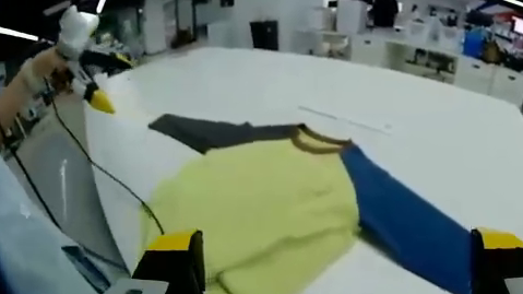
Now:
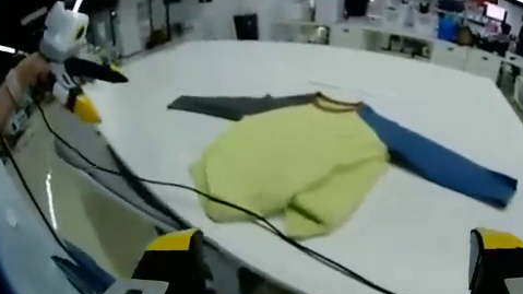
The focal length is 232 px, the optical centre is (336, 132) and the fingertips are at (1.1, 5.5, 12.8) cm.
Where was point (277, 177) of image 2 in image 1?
[214, 241]
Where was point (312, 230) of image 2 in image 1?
out of view
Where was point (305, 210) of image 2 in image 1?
[230, 291]
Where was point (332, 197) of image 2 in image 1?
[267, 280]
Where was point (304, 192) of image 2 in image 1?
[234, 269]
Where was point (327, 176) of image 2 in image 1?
[269, 250]
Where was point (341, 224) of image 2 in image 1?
out of view
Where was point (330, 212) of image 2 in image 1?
out of view
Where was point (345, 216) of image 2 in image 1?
out of view
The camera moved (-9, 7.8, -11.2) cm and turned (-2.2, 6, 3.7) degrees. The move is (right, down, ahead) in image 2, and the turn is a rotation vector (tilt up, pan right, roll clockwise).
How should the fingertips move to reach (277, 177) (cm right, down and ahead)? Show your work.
In image 1: (214, 241)
Lens distortion: too large to triangulate
Depth by eye ≈ 35.8 cm
Right of the camera ≈ -9.3 cm
Down from the camera ≈ 7.2 cm
Offset = (right, down, depth) - fingertips = (-9.3, 7.2, 35.8) - (1.1, 5.5, 12.8) = (-10.4, 1.7, 23.0) cm
Between the fingers? no
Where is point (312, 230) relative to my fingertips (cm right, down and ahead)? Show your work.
In image 1: out of view, so can't triangulate
Depth by eye ≈ 28.7 cm
Right of the camera ≈ -3.2 cm
Down from the camera ≈ 13.0 cm
Offset = (right, down, depth) - fingertips = (-3.2, 13.0, 28.7) - (1.1, 5.5, 12.8) = (-4.3, 7.5, 15.9) cm
Between the fingers? no
